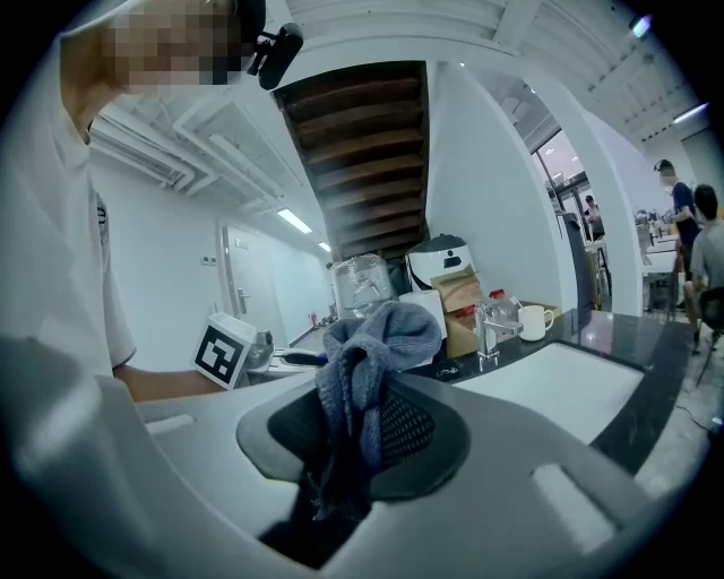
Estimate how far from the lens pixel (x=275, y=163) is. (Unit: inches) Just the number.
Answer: 66.4
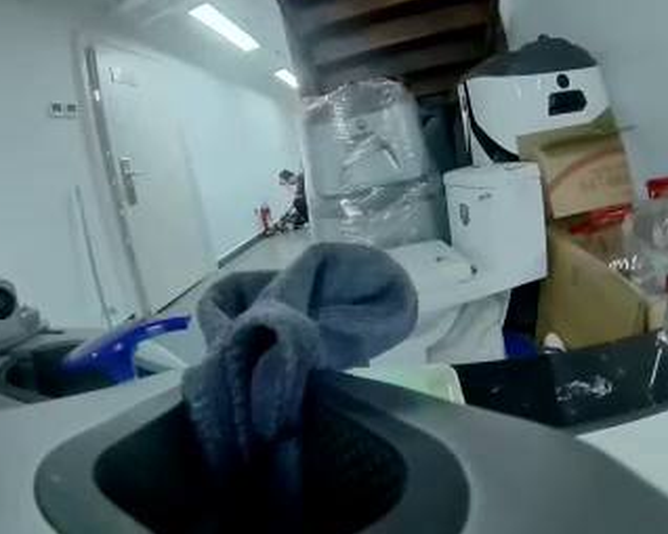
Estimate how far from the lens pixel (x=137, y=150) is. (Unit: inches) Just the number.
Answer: 72.9
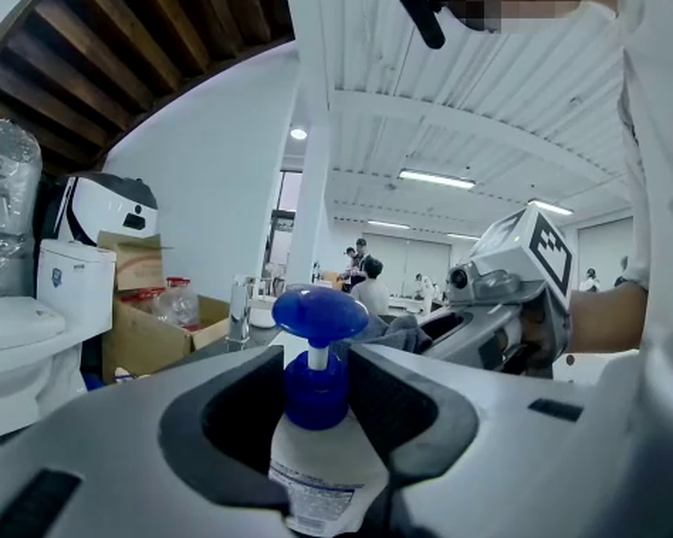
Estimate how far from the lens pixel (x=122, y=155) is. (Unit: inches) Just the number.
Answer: 44.9
